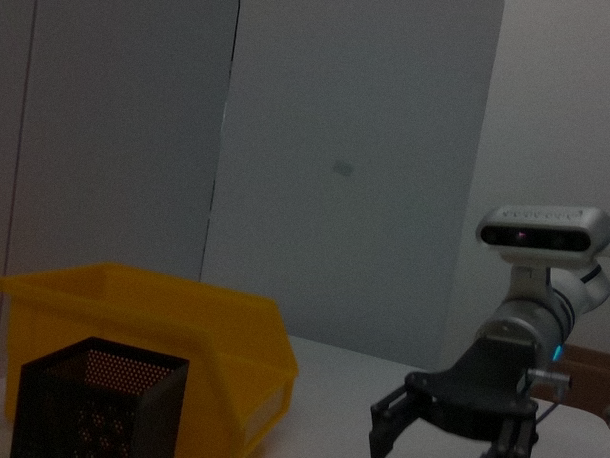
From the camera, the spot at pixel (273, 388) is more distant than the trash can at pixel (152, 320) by 6.6 centimetres.
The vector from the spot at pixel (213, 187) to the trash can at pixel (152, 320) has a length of 52.5 centimetres.
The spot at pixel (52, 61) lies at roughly 55.9 centimetres from the camera.
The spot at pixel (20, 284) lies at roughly 45.3 centimetres from the camera.
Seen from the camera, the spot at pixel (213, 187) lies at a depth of 92.5 centimetres.
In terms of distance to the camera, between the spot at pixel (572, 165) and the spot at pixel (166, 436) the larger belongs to the spot at pixel (572, 165).
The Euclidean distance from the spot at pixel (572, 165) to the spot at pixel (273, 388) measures 244.0 centimetres.
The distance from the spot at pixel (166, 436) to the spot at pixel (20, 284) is 18.3 centimetres.
